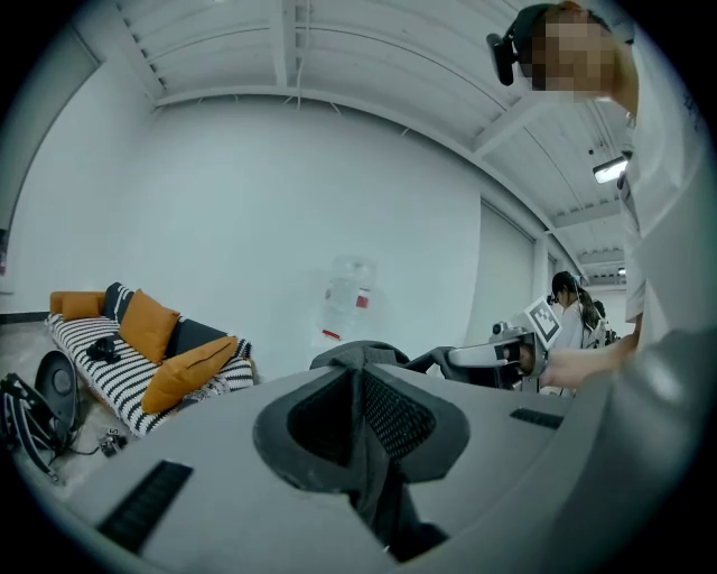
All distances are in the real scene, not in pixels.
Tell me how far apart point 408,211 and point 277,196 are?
1.140 m

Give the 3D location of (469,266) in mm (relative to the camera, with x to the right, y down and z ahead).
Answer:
(1213, -195, 1611)

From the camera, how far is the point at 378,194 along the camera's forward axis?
4.546 feet

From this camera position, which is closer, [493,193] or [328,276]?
[328,276]

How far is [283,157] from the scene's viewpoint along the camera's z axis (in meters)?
1.220

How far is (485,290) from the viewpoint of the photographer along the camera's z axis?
1713 millimetres

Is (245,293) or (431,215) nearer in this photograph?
(245,293)

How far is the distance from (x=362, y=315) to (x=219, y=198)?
1.531 meters

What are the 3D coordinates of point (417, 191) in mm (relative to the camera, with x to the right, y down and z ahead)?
(595, -922, 1489)

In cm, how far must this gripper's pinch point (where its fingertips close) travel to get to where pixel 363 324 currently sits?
119.3

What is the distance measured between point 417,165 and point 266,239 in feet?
5.443

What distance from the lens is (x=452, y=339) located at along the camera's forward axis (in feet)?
4.850

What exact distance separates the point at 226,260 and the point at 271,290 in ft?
1.412

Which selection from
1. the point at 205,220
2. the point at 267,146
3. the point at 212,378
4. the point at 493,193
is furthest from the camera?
the point at 493,193

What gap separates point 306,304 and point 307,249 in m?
0.409

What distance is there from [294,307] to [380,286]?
0.677 meters

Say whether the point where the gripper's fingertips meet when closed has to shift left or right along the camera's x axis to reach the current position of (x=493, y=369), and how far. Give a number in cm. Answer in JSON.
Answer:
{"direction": "right", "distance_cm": 18.9}

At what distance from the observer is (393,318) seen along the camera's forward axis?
4.382 feet

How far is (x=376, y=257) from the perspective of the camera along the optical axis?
1341 mm

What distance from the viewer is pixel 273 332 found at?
1.123 metres

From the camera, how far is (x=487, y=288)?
1727 mm

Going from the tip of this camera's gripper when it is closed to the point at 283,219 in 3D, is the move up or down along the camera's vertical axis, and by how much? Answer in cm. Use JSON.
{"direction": "up", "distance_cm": 55.8}

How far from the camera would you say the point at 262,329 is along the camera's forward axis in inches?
43.60

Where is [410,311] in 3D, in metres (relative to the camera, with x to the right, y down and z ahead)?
(0.453, 0.226, 1.378)

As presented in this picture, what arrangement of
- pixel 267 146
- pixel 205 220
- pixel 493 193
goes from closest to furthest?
pixel 205 220, pixel 267 146, pixel 493 193

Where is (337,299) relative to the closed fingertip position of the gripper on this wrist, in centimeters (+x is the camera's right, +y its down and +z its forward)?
(-11.9, 3.6, 85.1)

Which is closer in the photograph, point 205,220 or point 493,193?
point 205,220
